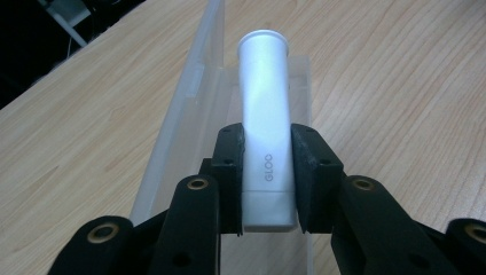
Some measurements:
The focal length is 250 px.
### Tell me the width of the white tube in the real world.
A: 1.3 in
B: 0.7 in
B

### I need to know which is nearer the camera, the white tube or the wooden table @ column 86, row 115.
A: the wooden table
B: the white tube
B

